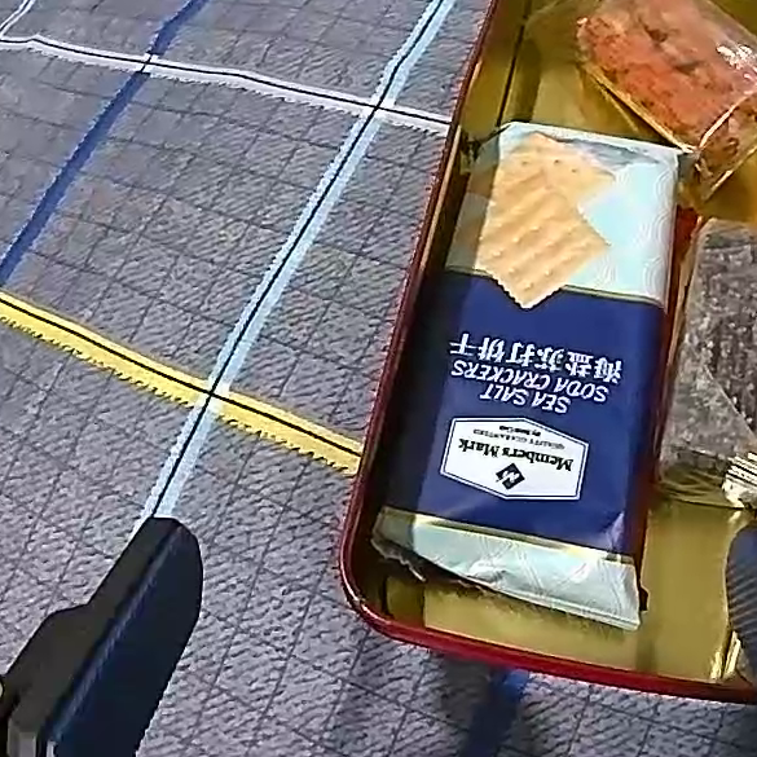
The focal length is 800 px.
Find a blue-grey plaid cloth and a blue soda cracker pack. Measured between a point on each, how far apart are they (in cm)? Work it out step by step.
Blue-grey plaid cloth: pixel (75, 258), depth ≈ 24.6 cm
Blue soda cracker pack: pixel (514, 485), depth ≈ 16.5 cm
Gap in the image plane ≈ 15.2 cm
Depth gap = 24.6 − 16.5 = 8.1 cm
Distance = √(gap in the image plane² + depth gap²) = √(15.2² + 8.1²) = 17.2 cm
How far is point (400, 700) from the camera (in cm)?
17.5
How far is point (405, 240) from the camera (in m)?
0.23
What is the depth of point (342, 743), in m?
0.17
